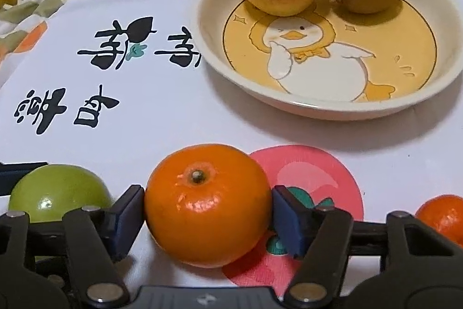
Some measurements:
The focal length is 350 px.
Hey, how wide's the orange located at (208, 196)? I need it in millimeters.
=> Looks like 49 mm.
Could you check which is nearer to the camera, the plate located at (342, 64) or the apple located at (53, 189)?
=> It's the apple.
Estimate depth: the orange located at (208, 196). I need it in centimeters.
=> It's about 12.2 cm away.
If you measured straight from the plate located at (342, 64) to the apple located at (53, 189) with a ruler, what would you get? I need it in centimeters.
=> Looks like 18.9 cm.
